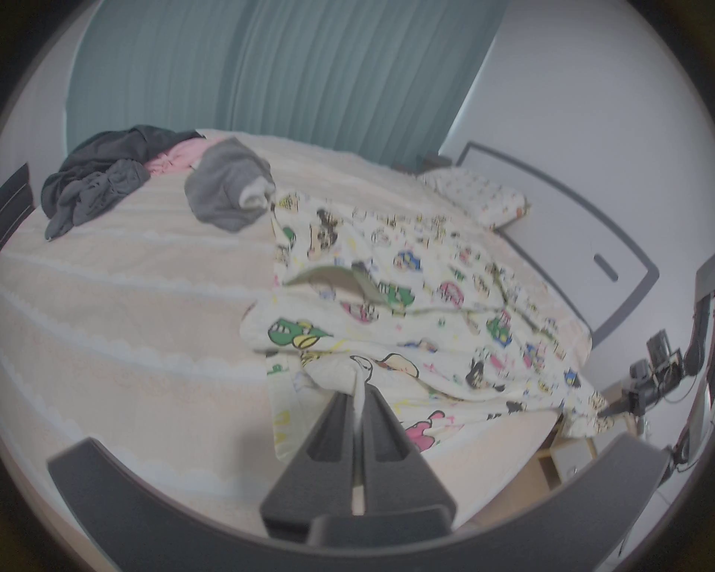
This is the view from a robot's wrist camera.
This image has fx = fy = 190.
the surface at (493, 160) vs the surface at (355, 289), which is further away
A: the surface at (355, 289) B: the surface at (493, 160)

B

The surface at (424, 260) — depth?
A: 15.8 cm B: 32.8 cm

B

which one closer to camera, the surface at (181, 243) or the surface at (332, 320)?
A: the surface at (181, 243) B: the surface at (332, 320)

B

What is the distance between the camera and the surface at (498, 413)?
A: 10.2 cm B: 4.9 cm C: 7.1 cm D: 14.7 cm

D

